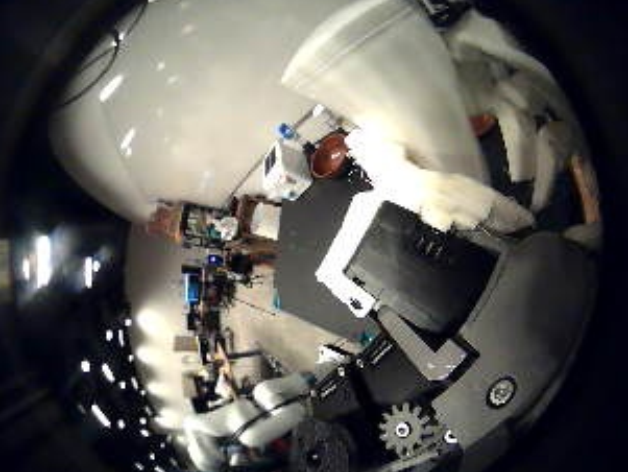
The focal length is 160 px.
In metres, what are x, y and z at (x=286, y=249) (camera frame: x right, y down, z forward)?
(-0.137, 0.069, 0.790)

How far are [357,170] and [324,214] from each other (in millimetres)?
213

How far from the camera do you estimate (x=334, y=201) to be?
1.974 ft

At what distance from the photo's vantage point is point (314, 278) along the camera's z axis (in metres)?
0.613

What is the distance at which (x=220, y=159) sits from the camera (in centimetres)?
99.3

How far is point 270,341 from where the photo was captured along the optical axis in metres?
2.145

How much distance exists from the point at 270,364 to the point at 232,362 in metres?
2.656

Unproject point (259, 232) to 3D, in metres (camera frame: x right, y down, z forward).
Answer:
(-0.464, -0.026, 1.313)

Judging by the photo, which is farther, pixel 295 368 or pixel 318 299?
pixel 295 368

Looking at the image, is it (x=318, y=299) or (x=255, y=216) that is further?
(x=255, y=216)

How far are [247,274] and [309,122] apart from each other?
2948 millimetres

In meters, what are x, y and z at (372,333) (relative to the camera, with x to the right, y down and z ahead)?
(0.170, 0.281, 0.398)

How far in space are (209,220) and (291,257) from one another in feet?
3.122

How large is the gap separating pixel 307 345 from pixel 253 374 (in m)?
2.112

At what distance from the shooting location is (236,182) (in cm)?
133.2

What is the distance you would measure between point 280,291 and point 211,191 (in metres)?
1.422

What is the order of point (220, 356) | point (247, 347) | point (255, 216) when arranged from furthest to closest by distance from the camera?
point (247, 347), point (220, 356), point (255, 216)

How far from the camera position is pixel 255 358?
7.889 ft

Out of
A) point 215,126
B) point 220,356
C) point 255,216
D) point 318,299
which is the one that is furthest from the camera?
point 220,356

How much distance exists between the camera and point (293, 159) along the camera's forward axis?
0.707 m

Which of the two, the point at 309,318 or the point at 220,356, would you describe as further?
the point at 220,356

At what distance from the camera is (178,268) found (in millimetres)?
4439

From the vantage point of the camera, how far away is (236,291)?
3583 millimetres
